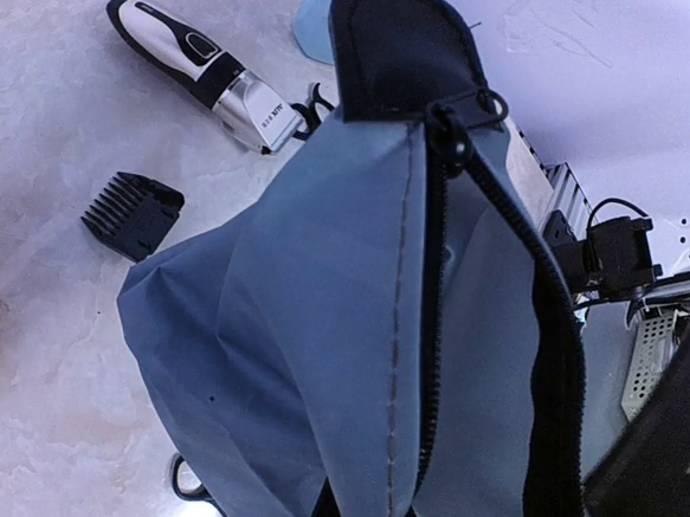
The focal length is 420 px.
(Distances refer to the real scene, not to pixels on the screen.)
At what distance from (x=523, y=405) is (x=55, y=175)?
27.2 centimetres

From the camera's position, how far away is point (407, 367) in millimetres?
70

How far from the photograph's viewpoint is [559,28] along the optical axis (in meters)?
0.462

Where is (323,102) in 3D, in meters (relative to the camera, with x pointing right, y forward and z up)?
(-0.018, 0.335, 0.131)

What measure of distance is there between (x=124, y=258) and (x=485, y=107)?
227 mm

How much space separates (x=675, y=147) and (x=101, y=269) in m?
0.696

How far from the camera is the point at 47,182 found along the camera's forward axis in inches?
8.36

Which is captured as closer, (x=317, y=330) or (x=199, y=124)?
(x=317, y=330)

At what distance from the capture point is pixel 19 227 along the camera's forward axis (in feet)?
0.650

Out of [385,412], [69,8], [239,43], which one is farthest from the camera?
[239,43]

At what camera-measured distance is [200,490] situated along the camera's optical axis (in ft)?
0.736

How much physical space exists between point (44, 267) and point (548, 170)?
64.7 centimetres

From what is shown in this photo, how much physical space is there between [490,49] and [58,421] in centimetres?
66.1

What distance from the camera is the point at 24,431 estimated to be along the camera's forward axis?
0.176 metres

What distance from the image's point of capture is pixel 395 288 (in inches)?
2.87

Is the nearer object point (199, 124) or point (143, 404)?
point (143, 404)

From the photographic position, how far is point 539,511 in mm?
72

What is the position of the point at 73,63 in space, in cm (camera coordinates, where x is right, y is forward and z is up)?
(-19.2, 23.0, 13.8)

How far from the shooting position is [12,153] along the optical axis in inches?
7.89

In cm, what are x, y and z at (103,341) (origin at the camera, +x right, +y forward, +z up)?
(-14.3, 21.6, -4.8)

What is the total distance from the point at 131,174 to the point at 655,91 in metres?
0.620

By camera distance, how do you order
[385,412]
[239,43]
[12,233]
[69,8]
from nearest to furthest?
[385,412] < [12,233] < [69,8] < [239,43]

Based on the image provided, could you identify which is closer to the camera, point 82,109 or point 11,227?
point 11,227
